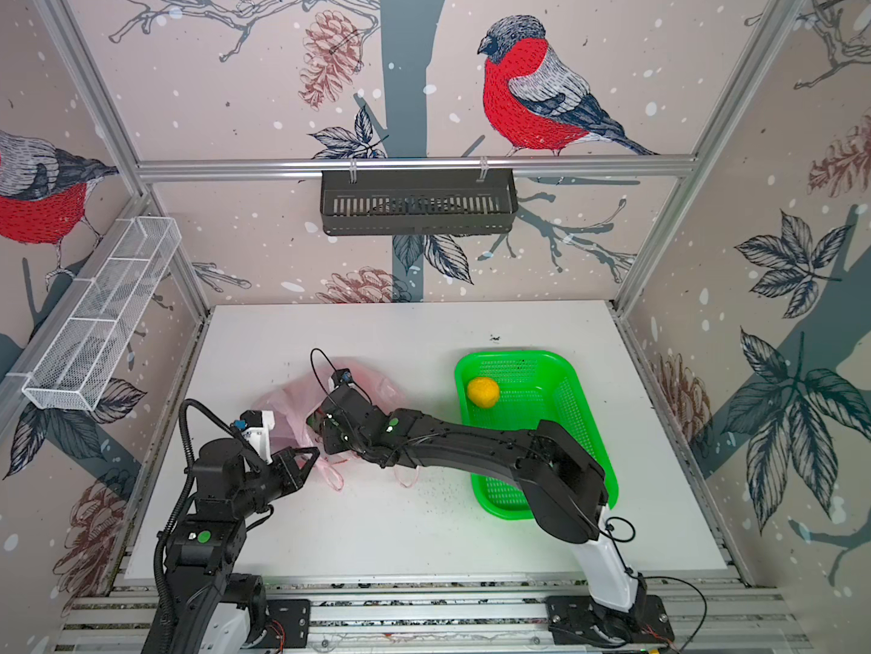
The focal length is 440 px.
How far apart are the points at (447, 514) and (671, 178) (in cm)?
89.6
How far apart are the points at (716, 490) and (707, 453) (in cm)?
7.6
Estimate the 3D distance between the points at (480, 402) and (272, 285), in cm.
66.2
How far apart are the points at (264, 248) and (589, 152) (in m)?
0.810
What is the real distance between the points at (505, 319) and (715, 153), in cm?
57.4
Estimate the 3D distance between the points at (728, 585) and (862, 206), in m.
0.666
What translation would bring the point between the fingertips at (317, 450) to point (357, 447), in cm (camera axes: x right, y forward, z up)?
7.4, -4.9, 1.6
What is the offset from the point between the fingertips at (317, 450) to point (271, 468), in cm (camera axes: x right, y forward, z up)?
-5.6, -9.2, -0.6
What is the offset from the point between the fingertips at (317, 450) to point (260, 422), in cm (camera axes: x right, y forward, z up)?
-8.2, -5.9, 5.9
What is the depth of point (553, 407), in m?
1.025
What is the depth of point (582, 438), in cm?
90.4
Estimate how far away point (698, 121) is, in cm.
91.0
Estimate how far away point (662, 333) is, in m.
1.112
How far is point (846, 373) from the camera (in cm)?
64.6
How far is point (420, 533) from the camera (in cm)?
84.8
